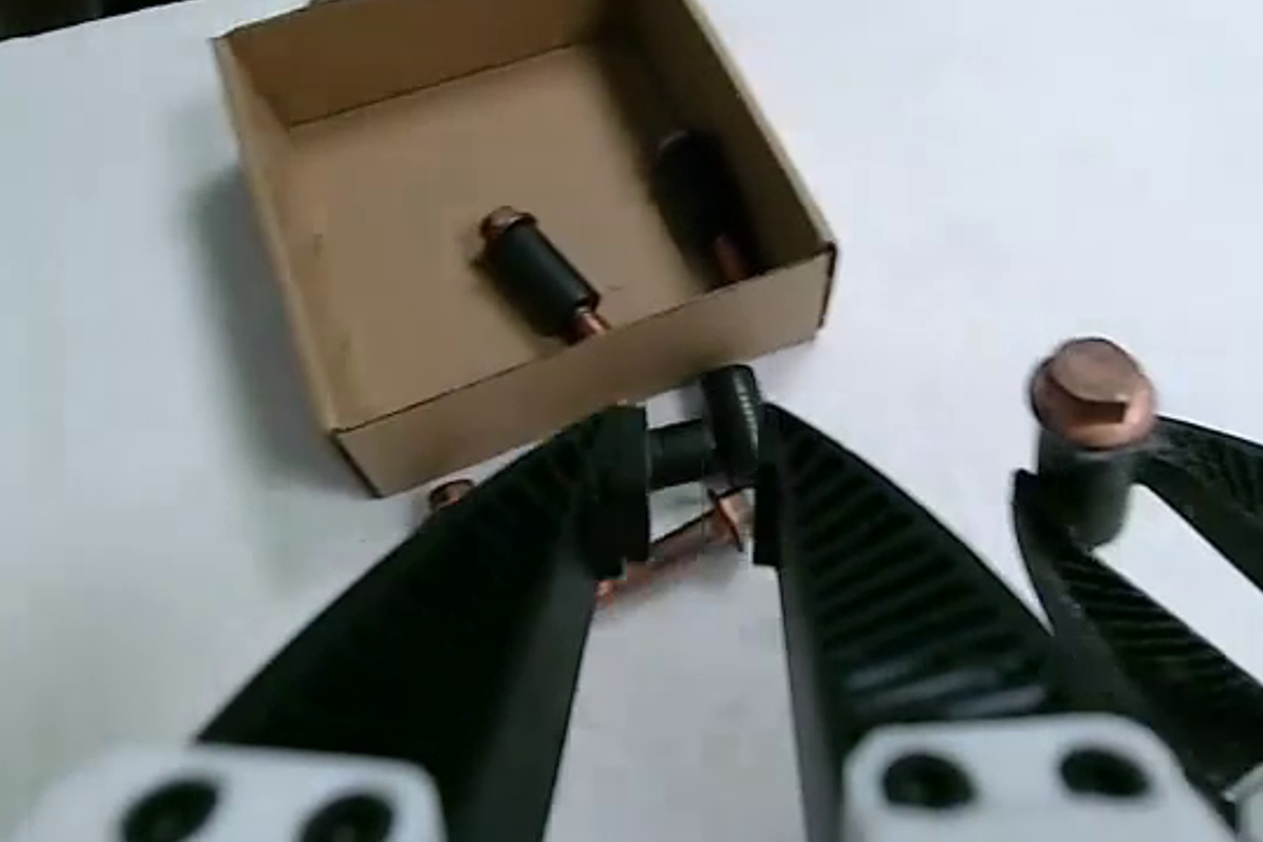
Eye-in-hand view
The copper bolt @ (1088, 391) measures 0.018 meters across.
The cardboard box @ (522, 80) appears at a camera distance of 0.393 meters.
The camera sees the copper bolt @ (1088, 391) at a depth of 0.170 meters.
